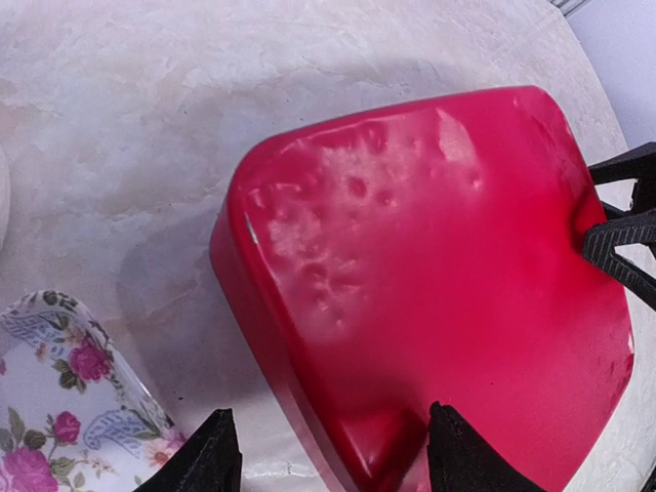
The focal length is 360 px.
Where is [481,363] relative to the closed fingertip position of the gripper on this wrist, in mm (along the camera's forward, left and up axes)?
(14, -49, 12)

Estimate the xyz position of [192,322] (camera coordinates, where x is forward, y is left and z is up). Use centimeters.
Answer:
(13.8, 5.5, -3.1)

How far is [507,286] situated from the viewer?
0.119 metres

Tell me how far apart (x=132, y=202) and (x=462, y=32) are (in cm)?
28.5

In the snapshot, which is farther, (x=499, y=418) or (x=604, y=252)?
(x=604, y=252)

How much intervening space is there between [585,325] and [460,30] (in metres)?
0.253

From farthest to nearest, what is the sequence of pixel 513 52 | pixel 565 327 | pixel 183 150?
1. pixel 513 52
2. pixel 183 150
3. pixel 565 327

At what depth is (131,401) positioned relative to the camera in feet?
0.386

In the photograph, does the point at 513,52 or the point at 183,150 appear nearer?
the point at 183,150

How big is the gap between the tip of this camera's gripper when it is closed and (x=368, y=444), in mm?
12

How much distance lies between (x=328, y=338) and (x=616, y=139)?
0.503 metres

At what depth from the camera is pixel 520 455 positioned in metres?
0.110

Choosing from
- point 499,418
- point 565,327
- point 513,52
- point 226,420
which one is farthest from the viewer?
point 513,52

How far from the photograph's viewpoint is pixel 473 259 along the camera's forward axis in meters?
0.114

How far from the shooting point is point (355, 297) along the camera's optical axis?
9.4 centimetres

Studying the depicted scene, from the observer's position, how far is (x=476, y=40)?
264 millimetres

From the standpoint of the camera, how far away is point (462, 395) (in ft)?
0.338

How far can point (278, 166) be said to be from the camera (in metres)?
0.092

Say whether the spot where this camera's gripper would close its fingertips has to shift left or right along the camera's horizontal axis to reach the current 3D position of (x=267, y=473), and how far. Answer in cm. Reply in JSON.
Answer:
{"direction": "left", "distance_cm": 2.8}

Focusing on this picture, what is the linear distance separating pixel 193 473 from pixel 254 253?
0.053 m

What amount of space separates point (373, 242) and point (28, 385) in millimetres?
143

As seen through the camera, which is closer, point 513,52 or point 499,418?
point 499,418

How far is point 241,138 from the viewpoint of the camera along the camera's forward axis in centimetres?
16.2

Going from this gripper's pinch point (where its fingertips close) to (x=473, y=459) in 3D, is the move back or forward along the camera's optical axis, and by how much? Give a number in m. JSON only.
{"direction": "back", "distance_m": 0.031}

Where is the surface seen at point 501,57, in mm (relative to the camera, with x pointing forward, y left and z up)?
(275, -158, 173)

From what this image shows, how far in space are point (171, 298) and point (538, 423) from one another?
157 millimetres

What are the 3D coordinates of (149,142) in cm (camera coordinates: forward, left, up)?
(14.4, 8.1, 4.6)
